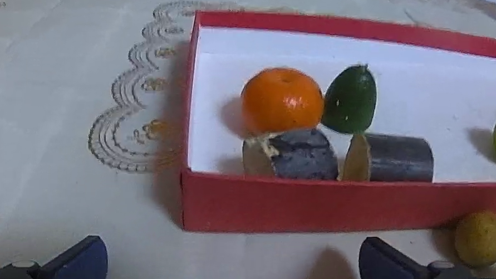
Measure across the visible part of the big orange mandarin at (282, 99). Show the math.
Actual span ≈ 4.3 cm
Opposite edges: (241, 102), (322, 98)
Span in pixels = √((322 - 241)² + (102 - 98)²) = 81 px
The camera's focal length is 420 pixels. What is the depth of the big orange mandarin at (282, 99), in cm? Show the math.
Depth = focal length × actual span / span in pixels = 420 × 4.3 / 81 = 22.3 cm
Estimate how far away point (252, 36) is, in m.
0.308
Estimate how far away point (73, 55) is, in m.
0.305
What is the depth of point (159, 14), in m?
0.390
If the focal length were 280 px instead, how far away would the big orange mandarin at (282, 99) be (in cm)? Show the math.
Depth = focal length × actual span / span in pixels = 280 × 4.3 / 81 = 14.9 cm
